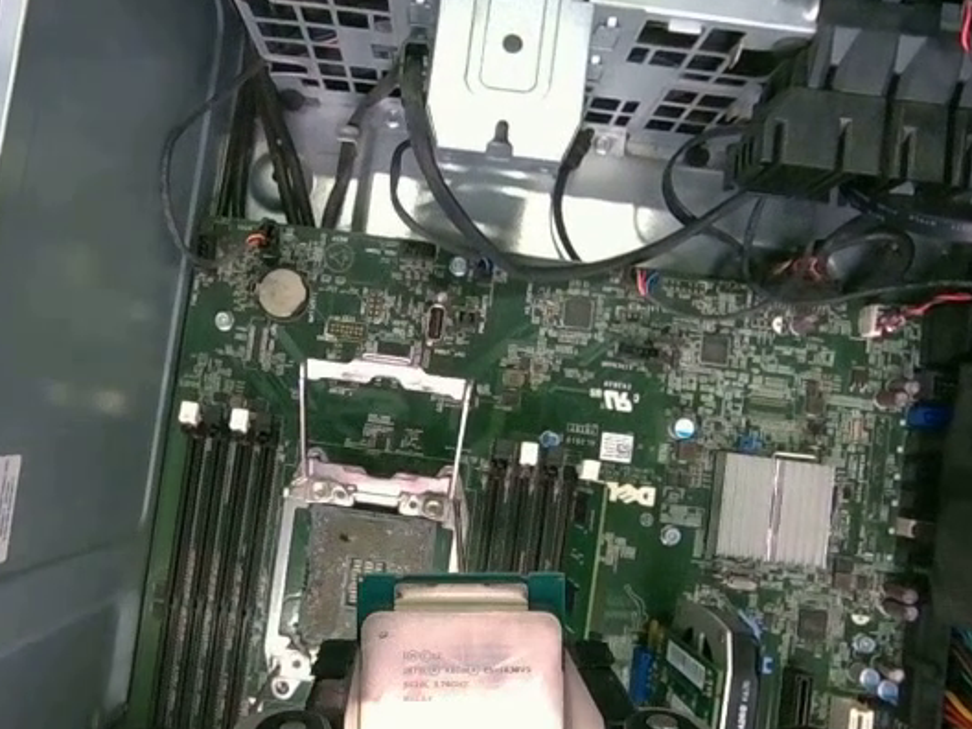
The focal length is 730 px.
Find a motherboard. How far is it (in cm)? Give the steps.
Location: (394, 405)
Endpoints: (162, 482), (896, 497)
Size in pixels = √((896 − 162)² + (497 − 482)²) = 734 px
Actual size ≈ 30.2 cm
Distance = focal length × actual size ÷ size in pixels = 730 × 30.2 ÷ 734 = 30.0 cm
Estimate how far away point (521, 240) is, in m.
0.320
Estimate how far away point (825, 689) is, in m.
0.292
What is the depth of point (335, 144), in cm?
32.8
